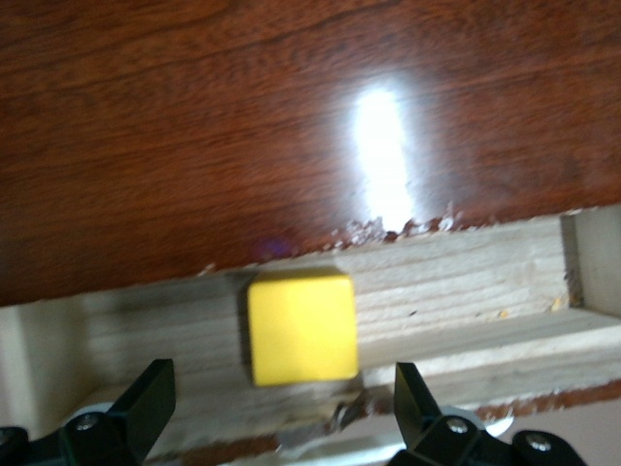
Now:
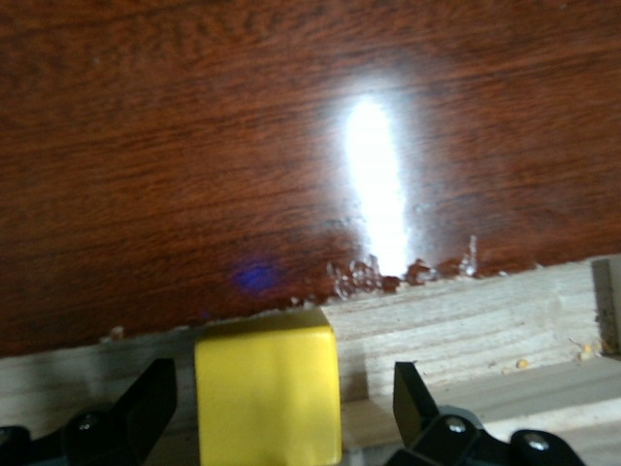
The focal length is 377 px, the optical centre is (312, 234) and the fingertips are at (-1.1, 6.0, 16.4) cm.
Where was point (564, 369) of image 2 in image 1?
[536, 317]
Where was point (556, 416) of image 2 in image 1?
[523, 346]
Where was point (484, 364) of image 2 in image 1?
[471, 314]
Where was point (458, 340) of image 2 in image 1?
[450, 294]
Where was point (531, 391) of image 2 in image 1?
[507, 331]
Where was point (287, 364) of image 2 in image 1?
[317, 304]
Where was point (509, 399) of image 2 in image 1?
[489, 337]
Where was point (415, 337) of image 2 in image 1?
[415, 292]
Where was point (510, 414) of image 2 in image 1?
[488, 345]
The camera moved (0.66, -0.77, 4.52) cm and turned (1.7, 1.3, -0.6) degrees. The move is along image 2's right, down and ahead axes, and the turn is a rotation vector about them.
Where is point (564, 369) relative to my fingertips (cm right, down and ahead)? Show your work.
In image 1: (536, 317)
Lens distortion: small
Corrected for the turn = (536, 317) rotated by (-1.7, -1.3, 0.6) degrees = (525, 330)
Shift in x = 525 − 564 = -39 px
Pixels from centre = 525 − 312 = 213 px
Depth = (focal length × move right − pixels from centre × move ahead) / shift = (377 × 0.66 − 213 × 4.52) / (-39) = (248.82 − 962.76) / (-39) = -713.94 / (-39) = 18.3 cm
Right of the camera ≈ 12.4 cm
Down from the camera ≈ 6.6 cm
From the fingertips = (right, down, depth) − fingertips = (12.4, 6.6, 18.3) − (-1.1, 6.0, 16.4) = (13.5, 0.6, 1.9) cm
If I closed now, would that point be between the fingertips? no
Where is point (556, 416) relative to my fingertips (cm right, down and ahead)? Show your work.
In image 1: (523, 346)
Lens distortion: small
Corrected for the turn = (523, 346) rotated by (-1.7, -1.3, 0.6) degrees = (513, 359)
Shift in y = 359 − 416 = -57 px
Pixels from centre = 359 − 234 = 125 px
Depth = (focal length × move down − pixels from centre × move ahead) / shift = (377 × (-0.77) − 125 × 4.52) / (-57) = (-290.29 − 565) / (-57) = -855.29 / (-57) = 15.0 cm
Right of the camera = (x − centre x) × depth / focal length = (556 − 312) × 15.0 / 377 = 9.7 cm
Down from the camera = (y − centre y) × depth / focal length = (416 − 234) × 15.0 / 377 = 7.2 cm
From the fingertips = (right, down, depth) − fingertips = (9.7, 7.2, 15.0) − (-1.1, 6.0, 16.4) = (10.8, 1.2, -1.4) cm
If I closed now, would that point be between the fingertips? no
